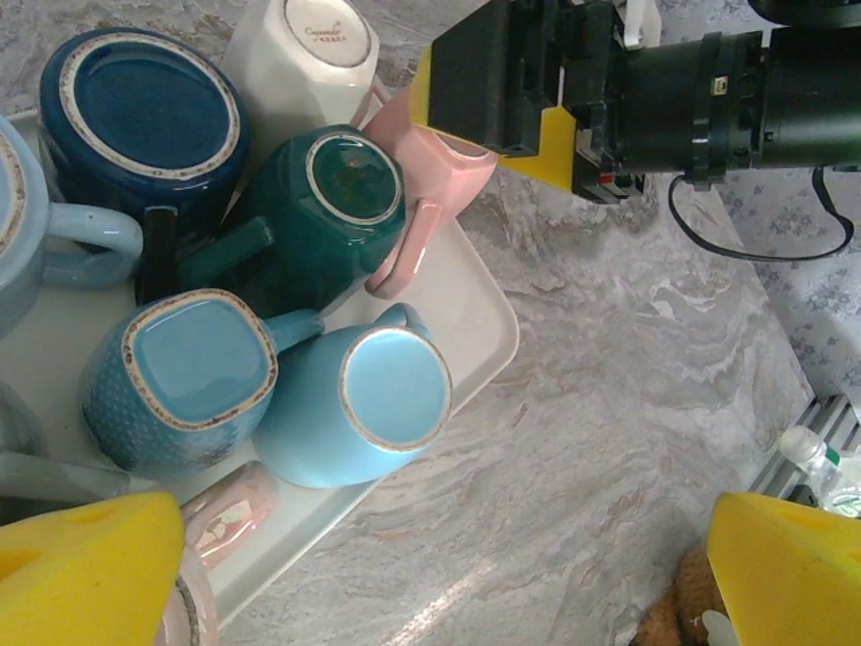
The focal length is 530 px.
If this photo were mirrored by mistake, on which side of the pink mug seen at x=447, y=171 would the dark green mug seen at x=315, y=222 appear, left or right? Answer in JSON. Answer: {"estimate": "right"}
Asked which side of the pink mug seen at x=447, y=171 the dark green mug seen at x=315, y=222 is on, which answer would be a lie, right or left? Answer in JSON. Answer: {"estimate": "right"}
